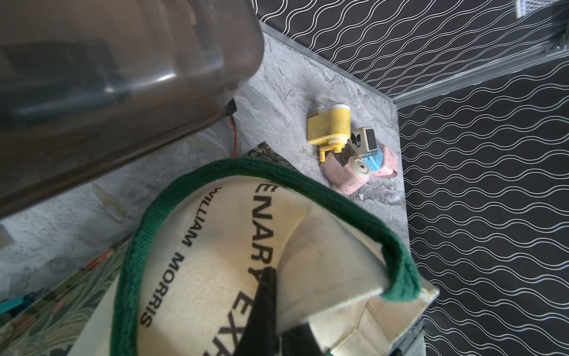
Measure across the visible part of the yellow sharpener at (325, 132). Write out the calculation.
True size: about 8.7 cm
Edge pixels: (307, 133), (350, 132)
Apparent size = sqrt((350 - 307)^2 + (133 - 132)^2) = 43 px
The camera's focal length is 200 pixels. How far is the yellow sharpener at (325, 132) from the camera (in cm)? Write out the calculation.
Distance from the camera = focal length * true size / apparent size = 200 * 8.7 / 43 = 40.5 cm
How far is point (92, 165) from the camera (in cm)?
10.1
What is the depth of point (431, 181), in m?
0.70
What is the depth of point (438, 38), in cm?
47.8
